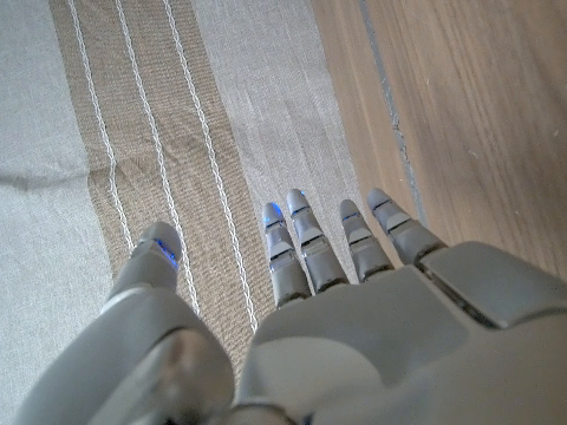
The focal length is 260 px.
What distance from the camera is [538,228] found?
0.122 metres

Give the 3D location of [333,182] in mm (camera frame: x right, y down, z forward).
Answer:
(103, -56, 529)

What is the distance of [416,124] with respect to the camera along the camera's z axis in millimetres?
225

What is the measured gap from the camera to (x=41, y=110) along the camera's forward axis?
63.7 cm

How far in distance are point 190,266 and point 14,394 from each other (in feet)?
1.412

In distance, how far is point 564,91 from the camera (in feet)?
0.317

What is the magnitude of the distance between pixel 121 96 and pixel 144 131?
0.314 feet

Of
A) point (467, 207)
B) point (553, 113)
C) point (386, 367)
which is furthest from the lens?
point (467, 207)

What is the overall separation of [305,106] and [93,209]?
487 millimetres

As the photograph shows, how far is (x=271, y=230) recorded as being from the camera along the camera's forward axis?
140 millimetres

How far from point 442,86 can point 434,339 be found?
0.177 m

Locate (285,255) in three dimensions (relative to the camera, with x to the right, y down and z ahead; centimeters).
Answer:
(0.1, 1.9, 12.4)

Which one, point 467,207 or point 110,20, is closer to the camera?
point 467,207

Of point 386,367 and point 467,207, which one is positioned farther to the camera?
point 467,207

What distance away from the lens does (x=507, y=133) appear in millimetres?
128

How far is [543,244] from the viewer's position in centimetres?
12.0

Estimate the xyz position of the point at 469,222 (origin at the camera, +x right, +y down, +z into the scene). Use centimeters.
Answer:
(13.1, 0.7, 17.7)

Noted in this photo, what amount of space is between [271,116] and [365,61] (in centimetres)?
27.5

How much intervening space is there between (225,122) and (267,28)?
20.9cm

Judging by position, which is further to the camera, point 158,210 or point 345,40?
point 158,210

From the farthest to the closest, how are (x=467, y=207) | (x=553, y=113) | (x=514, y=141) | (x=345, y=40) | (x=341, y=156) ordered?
(x=341, y=156) > (x=345, y=40) > (x=467, y=207) > (x=514, y=141) > (x=553, y=113)

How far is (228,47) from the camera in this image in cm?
58.8

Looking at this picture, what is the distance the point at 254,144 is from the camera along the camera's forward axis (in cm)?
55.8
